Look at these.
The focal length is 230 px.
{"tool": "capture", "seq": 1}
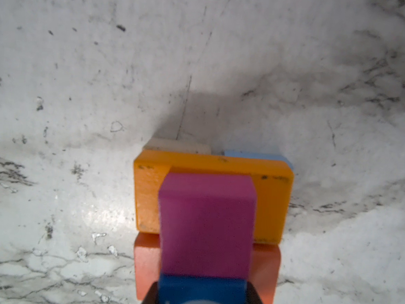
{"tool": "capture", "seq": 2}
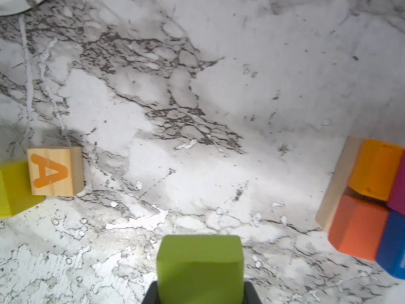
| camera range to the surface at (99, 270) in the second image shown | 175 millimeters. |
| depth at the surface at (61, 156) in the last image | 151 millimeters. |
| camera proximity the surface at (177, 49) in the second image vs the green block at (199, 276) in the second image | The green block at (199, 276) in the second image. |
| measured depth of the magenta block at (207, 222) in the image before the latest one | 70 millimeters. |
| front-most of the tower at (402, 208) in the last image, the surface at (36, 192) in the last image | The tower at (402, 208) in the last image. |
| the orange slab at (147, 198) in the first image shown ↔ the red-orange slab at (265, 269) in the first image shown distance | 55 millimeters. |
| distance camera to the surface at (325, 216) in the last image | 148 millimeters. |
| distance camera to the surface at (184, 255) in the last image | 79 millimeters. |
